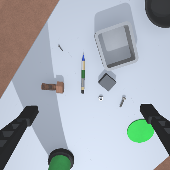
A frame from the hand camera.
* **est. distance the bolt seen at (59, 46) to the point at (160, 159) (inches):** 20.7
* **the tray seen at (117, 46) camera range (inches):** 15.1
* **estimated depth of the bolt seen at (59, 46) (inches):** 15.3
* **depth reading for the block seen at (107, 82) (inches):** 15.7
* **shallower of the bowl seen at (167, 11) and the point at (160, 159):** bowl seen at (167, 11)
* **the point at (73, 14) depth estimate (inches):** 14.4
